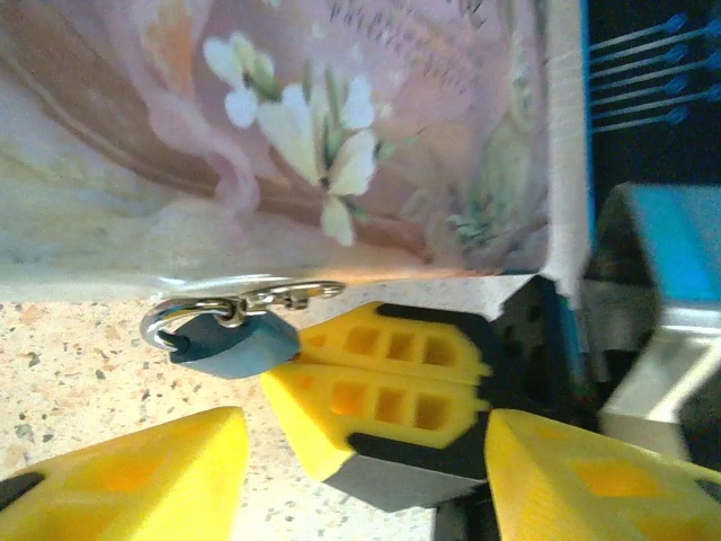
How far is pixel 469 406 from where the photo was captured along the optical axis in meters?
0.123

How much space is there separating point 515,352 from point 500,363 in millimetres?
13

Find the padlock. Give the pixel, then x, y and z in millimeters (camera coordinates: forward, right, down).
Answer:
(232, 338), at (95, -28, 15)

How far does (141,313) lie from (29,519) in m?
0.084

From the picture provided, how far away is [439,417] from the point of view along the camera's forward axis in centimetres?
12.3

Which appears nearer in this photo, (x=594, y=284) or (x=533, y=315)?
(x=594, y=284)

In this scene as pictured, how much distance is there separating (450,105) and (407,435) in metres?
0.086

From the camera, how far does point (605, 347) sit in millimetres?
113

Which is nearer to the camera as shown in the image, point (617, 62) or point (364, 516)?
point (364, 516)

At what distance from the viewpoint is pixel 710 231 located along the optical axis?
0.282ft

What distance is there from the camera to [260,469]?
0.167 metres

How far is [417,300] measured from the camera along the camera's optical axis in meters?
0.250

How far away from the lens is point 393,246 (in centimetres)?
9.0

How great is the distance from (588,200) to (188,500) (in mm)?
608

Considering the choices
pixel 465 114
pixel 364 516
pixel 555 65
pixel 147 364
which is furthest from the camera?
pixel 555 65

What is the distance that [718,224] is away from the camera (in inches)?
3.43

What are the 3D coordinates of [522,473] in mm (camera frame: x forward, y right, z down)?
(74, 27, 35)

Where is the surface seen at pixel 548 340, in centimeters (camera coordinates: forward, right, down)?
(13.8, 6.0, 2.3)
